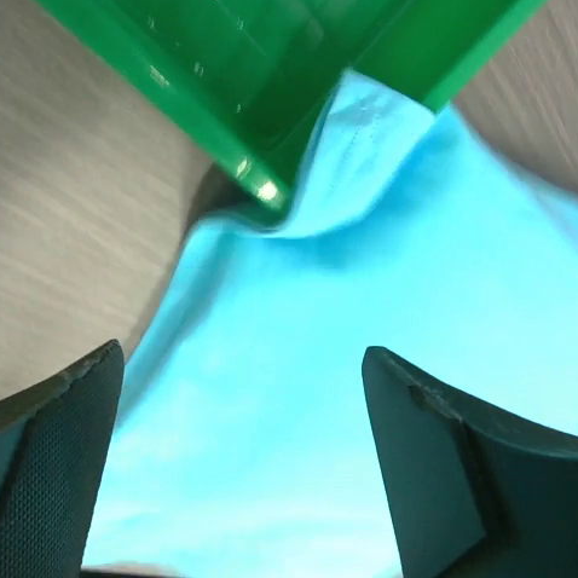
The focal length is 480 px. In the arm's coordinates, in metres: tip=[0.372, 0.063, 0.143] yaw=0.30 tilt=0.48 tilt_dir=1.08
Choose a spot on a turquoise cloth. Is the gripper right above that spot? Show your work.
Turquoise cloth: at (432, 252)
Going straight down, the gripper lands at: (165, 208)
Gap right in the picture ≈ 0.141 m
Gap up in the picture ≈ -0.028 m
Picture right, in the arm's axes = (cos(yaw), sin(yaw)) = (cos(0.30), sin(0.30)) = (0.955, 0.296)
Picture up, in the arm's axes = (-sin(yaw), cos(yaw)) = (-0.296, 0.955)
Move = gap right × picture right + gap up × picture up = 0.141 × (0.955, 0.296) + (-0.028) × (-0.296, 0.955) = (0.143, 0.015) m
New position = tip + move = (0.372, 0.063) + (0.143, 0.015) = (0.515, 0.078) m
Length of the move = √(0.143² + 0.015²) = 0.144 m
Lined up (within 0.02 m)? 0.144 ≥ 0.02, so no
